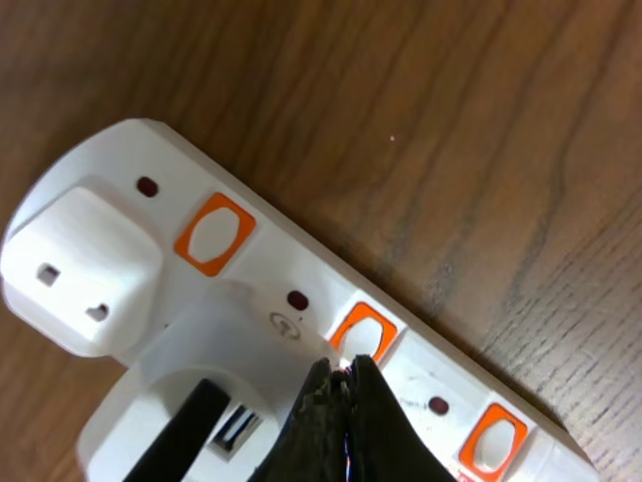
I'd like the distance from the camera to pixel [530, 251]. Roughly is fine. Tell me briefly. Roughly 0.14 metres.
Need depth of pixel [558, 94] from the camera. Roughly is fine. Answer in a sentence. The camera is 0.13 metres from pixel [558, 94].
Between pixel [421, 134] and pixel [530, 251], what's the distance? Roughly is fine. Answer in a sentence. They're about 0.05 metres apart.
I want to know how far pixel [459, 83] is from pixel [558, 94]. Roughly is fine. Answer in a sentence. It's about 0.03 metres.
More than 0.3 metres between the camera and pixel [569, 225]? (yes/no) No
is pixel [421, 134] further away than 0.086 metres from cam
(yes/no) Yes
